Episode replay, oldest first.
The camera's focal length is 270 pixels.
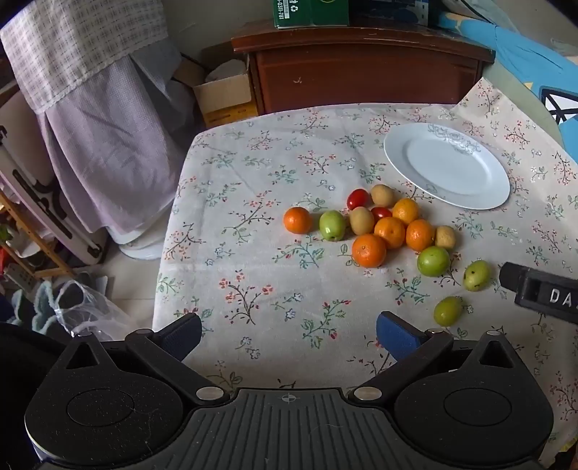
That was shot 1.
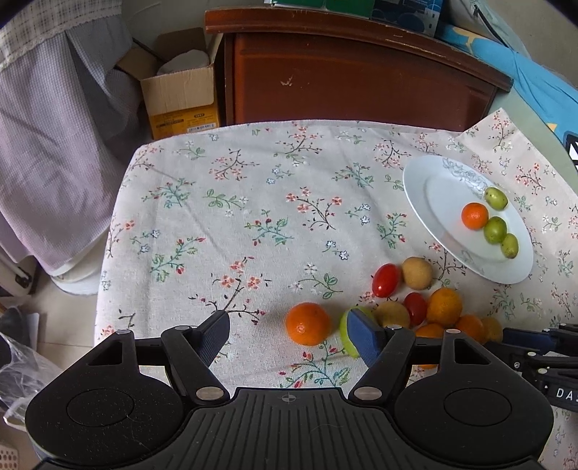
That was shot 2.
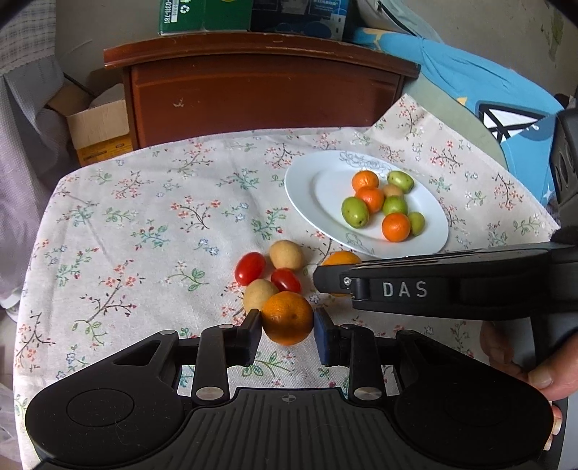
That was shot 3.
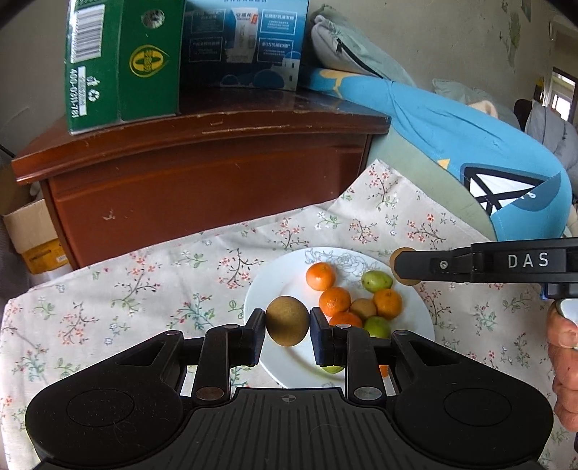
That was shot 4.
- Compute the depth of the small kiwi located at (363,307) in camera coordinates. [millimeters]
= 255
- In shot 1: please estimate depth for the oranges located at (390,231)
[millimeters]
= 252
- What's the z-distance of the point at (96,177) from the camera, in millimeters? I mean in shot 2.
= 348
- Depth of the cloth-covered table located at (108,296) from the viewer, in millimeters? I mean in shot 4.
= 247
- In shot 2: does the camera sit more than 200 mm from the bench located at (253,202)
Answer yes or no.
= Yes.
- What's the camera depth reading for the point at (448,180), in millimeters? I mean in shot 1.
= 315
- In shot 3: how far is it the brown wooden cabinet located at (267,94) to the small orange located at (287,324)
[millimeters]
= 330
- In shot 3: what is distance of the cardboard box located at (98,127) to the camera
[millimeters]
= 352
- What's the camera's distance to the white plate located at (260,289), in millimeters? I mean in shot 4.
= 276
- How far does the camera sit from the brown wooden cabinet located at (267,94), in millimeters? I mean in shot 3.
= 339
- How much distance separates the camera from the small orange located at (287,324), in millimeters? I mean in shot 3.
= 138
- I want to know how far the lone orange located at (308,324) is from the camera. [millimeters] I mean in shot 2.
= 166
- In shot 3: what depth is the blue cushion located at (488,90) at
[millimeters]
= 260
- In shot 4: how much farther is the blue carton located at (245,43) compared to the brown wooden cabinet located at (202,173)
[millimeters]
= 100
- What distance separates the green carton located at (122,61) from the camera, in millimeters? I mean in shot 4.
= 155
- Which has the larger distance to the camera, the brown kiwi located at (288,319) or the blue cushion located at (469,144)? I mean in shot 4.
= blue cushion
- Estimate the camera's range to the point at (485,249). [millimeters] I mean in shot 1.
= 251
